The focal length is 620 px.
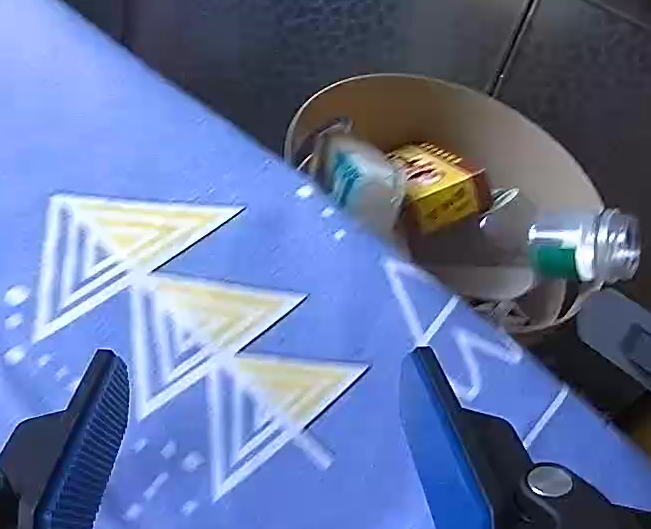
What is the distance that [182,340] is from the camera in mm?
211

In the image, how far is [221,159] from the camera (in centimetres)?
26.3

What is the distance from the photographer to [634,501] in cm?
21.2

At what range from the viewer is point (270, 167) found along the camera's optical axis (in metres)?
0.264

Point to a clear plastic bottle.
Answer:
(572, 243)

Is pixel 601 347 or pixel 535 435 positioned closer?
pixel 601 347

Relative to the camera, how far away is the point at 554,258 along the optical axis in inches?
13.08

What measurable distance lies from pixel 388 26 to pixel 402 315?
34.9 cm

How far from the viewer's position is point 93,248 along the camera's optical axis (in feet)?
0.736

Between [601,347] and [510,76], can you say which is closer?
[601,347]

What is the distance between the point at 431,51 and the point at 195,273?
362 mm

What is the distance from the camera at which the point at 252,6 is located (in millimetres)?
527

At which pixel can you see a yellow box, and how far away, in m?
[437, 188], 0.341 m

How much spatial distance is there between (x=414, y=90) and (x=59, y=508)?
1.270 ft

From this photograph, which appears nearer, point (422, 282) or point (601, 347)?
point (601, 347)

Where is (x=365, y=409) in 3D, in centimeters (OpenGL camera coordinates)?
(1.5, -5.1, -21.3)

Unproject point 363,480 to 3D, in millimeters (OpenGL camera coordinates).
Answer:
(14, -73, -198)

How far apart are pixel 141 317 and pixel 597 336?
15.2 cm

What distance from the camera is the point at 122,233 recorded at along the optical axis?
0.231m
